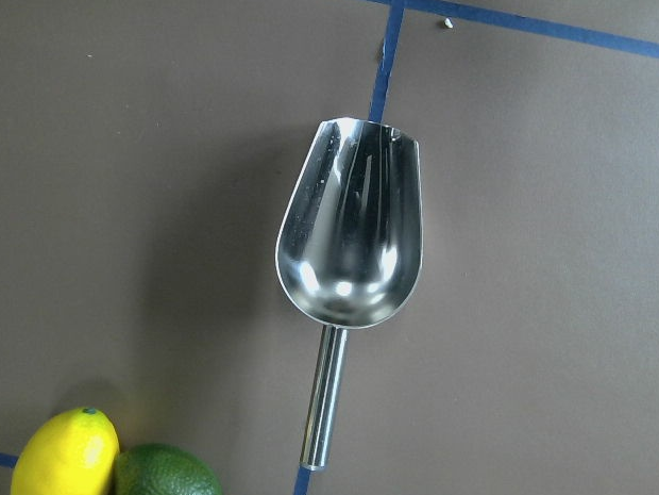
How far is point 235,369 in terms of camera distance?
1.241ft

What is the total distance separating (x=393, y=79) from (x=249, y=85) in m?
0.107

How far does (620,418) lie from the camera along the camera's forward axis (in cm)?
37.6

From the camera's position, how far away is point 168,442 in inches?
15.06

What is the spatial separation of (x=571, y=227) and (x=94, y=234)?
1.180 ft

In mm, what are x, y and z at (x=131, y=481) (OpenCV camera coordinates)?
(-136, 160, 338)

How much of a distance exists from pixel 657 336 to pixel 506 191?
0.162 metres

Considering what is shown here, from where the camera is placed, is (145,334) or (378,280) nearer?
(378,280)

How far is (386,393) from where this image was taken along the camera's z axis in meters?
0.378

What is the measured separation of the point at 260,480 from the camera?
15.10 inches

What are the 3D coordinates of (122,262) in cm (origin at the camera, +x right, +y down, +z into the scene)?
(-15.7, 1.1, 37.4)

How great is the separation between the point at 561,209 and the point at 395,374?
0.176 metres

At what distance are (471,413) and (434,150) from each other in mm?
203

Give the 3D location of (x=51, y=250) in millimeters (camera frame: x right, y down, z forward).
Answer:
(-211, 2, 374)

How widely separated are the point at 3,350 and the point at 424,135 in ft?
1.183

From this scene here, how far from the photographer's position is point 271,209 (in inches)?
14.56

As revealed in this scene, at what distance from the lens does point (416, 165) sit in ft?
1.131

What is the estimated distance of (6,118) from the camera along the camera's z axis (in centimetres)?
36.8

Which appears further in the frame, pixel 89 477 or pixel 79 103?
pixel 79 103

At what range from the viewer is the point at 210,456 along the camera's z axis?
38.3 centimetres
